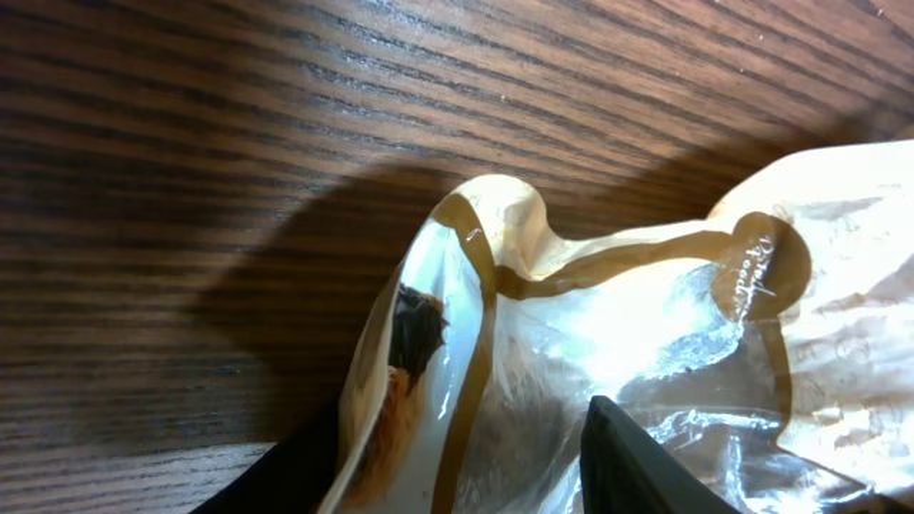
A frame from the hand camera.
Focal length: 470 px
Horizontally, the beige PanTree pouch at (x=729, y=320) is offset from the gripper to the right.
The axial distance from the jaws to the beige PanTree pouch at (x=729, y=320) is 0.9 in.
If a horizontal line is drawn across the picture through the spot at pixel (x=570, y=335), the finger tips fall below it.
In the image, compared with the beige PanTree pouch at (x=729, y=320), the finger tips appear lower.
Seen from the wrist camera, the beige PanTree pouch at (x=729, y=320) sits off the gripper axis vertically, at 0.4 in up.
